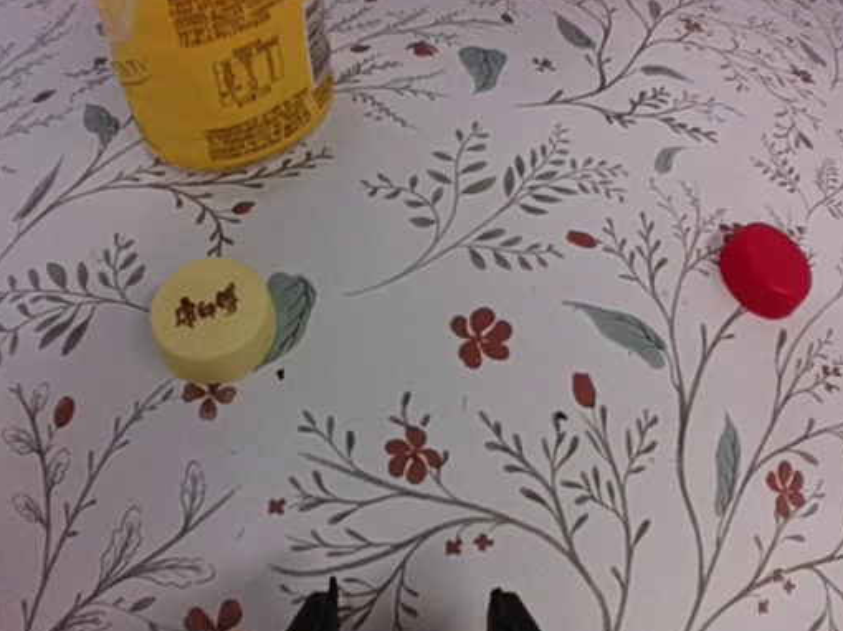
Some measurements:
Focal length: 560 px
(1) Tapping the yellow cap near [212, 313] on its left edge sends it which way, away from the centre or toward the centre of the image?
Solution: Toward the centre.
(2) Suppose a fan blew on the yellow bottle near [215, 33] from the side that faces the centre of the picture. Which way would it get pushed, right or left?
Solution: Left.
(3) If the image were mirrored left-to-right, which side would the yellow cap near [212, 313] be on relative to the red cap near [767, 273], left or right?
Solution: Right.
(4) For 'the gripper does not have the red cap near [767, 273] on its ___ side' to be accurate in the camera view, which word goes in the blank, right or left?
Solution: Left.
